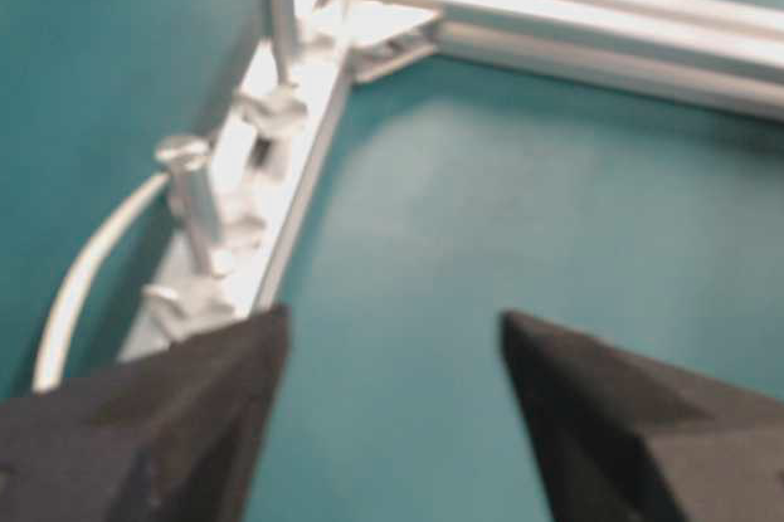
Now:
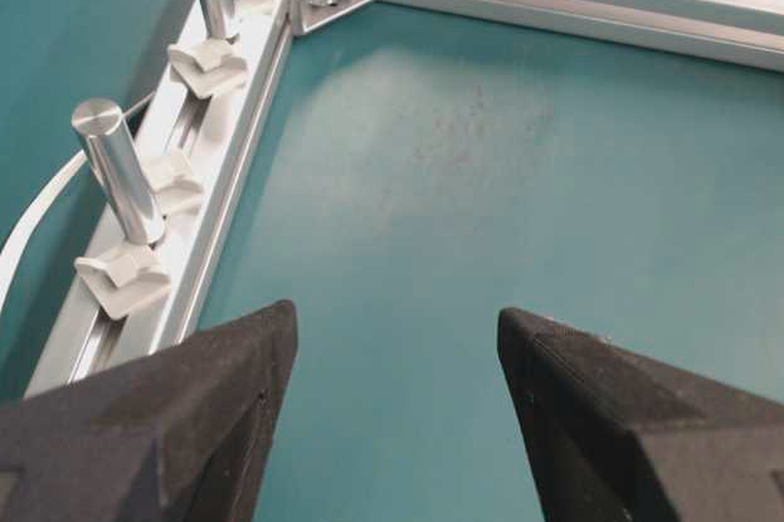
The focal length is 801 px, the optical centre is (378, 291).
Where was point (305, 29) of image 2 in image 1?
[364, 78]
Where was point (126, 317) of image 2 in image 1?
hidden
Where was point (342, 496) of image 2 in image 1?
out of view
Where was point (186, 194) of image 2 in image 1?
[253, 229]
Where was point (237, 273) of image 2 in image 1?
[295, 307]
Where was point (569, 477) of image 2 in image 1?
on the gripper
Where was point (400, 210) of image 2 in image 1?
[453, 250]
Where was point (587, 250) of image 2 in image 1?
[635, 292]
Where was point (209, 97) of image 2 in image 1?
[272, 139]
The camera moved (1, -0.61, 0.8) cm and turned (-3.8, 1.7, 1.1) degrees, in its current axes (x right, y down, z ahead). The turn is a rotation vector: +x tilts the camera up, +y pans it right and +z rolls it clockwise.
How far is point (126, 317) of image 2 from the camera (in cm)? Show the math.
In image 1: hidden, so can't triangulate
Estimated depth ≈ 22.5 cm
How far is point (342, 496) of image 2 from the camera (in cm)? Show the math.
In image 1: out of view, so can't triangulate
Estimated depth ≈ 22.9 cm
